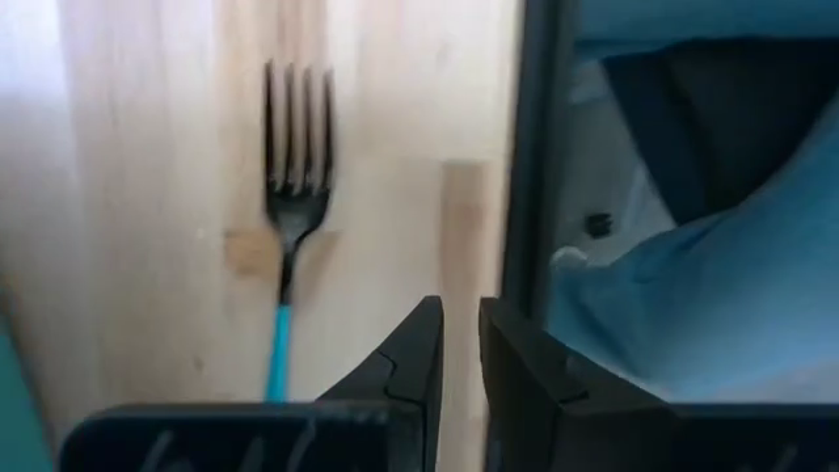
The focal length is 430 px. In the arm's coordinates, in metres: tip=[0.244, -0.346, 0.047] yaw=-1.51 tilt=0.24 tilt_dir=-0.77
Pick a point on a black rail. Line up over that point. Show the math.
Black rail: pixel (532, 156)
Spot straight below the gripper: (428, 267)
Offset right in the image ~ 0.038 m
Offset up in the image ~ 0.040 m
Image right, in the arm's axes = (cos(yaw), sin(yaw)) = (cos(-1.51), sin(-1.51)) = (0.061, -0.998)
Image up, in the arm's axes = (-sin(yaw), cos(yaw)) = (0.998, 0.061)
Move = offset right * image right + offset up * image up = 0.038 * (0.061, -0.998) + 0.040 * (0.998, 0.061) = (0.042, -0.035) m
New position = tip + move = (0.244, -0.346) + (0.042, -0.035) = (0.286, -0.381) m
Distance to move = sqrt(0.042**2 + (-0.035)**2) = 0.055 m
Lined up before moving (within 0.02 m)? 0.055 >= 0.02, so no
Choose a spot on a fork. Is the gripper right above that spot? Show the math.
Fork: pixel (291, 184)
Spot straight below the gripper: (428, 267)
Offset right in the image ~ -0.047 m
Offset up in the image ~ 0.031 m
Image right, in the arm's axes = (cos(yaw), sin(yaw)) = (cos(-1.51), sin(-1.51)) = (0.061, -0.998)
Image up, in the arm's axes = (-sin(yaw), cos(yaw)) = (0.998, 0.061)
Move = offset right * image right + offset up * image up = -0.047 * (0.061, -0.998) + 0.031 * (0.998, 0.061) = (0.028, 0.049) m
New position = tip + move = (0.244, -0.346) + (0.028, 0.049) = (0.272, -0.297) m
Distance to move = sqrt(0.028**2 + 0.049**2) = 0.056 m
Lined up (within 0.02 m)? 0.056 >= 0.02, so no
